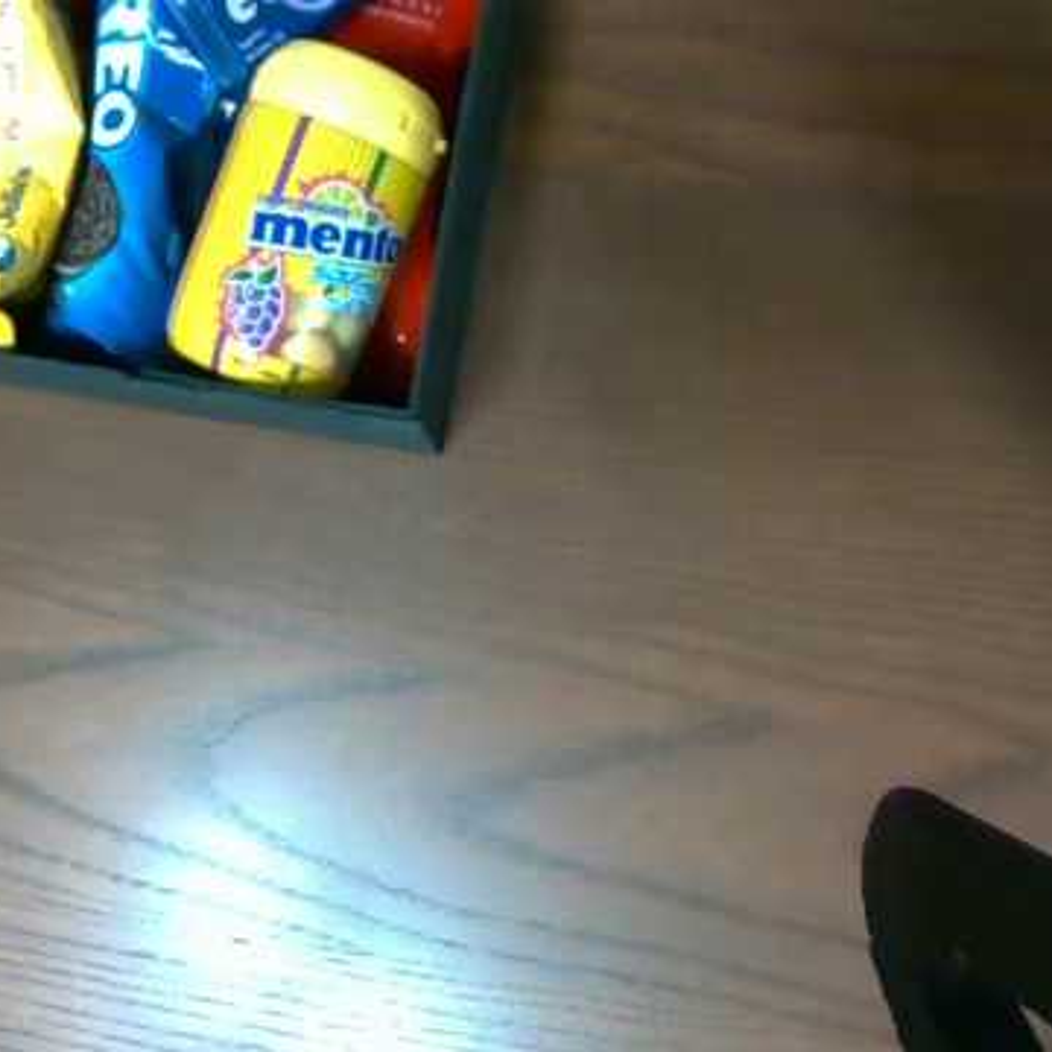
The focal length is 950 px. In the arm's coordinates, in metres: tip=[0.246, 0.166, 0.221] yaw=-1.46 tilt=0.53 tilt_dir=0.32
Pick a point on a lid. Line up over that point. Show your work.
Lid: at (317, 77)
Spot straight below the gripper: (473, 685)
Error right in the image ≈ -0.037 m
Error up in the image ≈ 0.165 m
Image right, in the arm's axes = (cos(yaw), sin(yaw)) = (cos(-1.46), sin(-1.46)) = (0.111, -0.994)
Image up, in the arm's axes = (-sin(yaw), cos(yaw)) = (0.994, 0.111)
Move = error right * image right + error up * image up = -0.037 * (0.111, -0.994) + 0.165 * (0.994, 0.111) = (0.160, 0.055) m
New position = tip + move = (0.246, 0.166) + (0.160, 0.055) = (0.406, 0.221) m
Length of the move = sqrt(0.160^2 + 0.055^2) = 0.169 m
Lined up before the move (within 0.02 m)? 0.169 >= 0.02, so no
